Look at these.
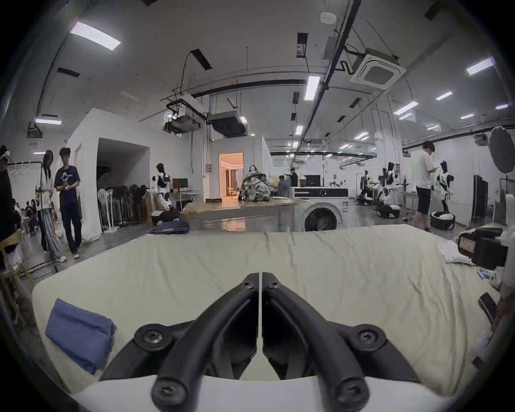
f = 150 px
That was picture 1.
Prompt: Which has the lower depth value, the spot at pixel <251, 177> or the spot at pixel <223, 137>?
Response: the spot at pixel <251, 177>

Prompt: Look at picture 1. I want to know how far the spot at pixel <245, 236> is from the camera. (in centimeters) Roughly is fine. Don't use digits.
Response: ninety centimetres

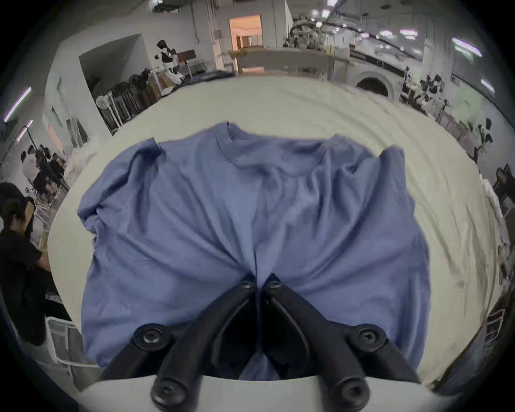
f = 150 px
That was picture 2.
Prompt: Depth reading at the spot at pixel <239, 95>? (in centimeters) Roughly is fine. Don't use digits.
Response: thirty-five centimetres

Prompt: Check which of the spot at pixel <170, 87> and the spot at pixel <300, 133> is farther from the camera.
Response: the spot at pixel <170, 87>

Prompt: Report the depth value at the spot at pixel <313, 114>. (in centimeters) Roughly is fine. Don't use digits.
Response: twenty-seven centimetres

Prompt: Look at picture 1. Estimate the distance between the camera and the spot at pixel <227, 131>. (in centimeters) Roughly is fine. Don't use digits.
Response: five hundred sixty-six centimetres

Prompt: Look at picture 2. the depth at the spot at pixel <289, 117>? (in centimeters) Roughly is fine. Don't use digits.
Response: twenty-six centimetres

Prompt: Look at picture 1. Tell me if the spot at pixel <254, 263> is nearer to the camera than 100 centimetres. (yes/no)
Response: yes

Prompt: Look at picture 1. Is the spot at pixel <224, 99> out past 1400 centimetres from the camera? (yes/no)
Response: no

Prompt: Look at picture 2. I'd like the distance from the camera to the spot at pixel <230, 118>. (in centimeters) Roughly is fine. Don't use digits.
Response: twenty-seven centimetres

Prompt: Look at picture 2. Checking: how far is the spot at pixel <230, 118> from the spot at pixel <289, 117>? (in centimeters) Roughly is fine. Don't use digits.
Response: eleven centimetres

